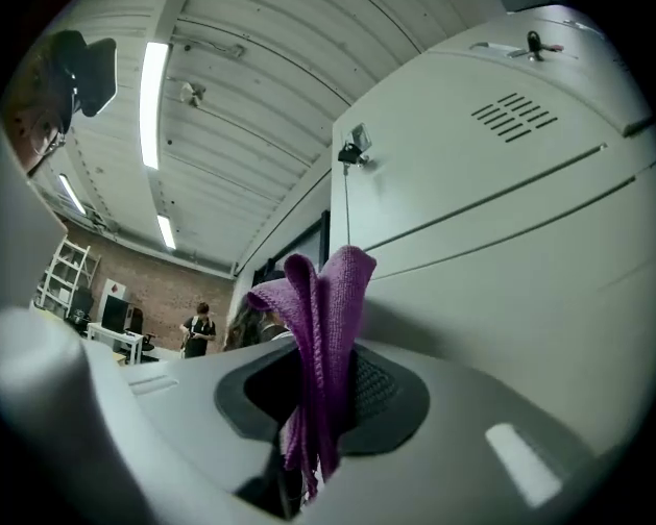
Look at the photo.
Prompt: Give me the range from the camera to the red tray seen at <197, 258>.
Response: I can't answer that: there isn't a red tray in the photo.

Prompt: Quick sanity check: the spot at pixel <216, 259> more than 700 cm out from the camera?
Response: no

Prompt: Find the cloth. Give the pixel, then the depth in centimeters.
Response: <320, 320>, 8.7 cm

Prompt: Let me know whether the small lock seen at <353, 151> is farther from the camera than 9 cm.
Response: yes

